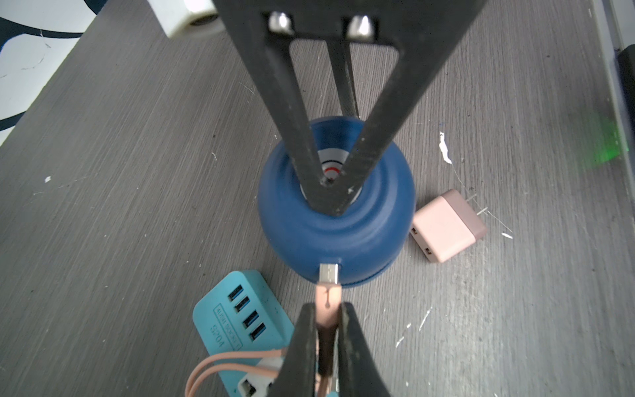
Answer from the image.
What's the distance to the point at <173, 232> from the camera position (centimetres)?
22.6 cm
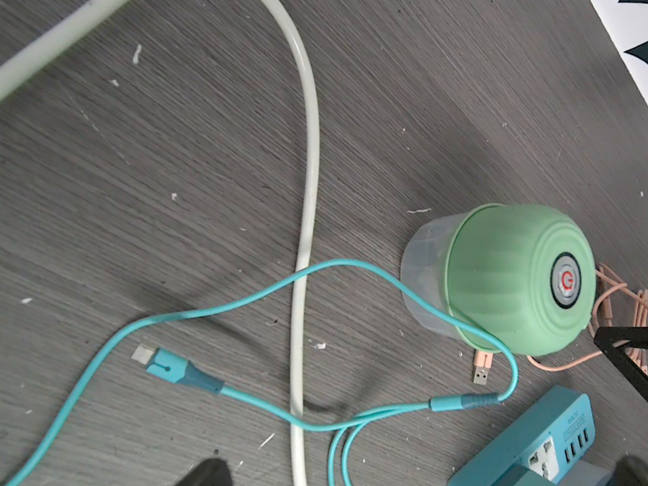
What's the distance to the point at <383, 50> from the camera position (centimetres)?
28.5 cm
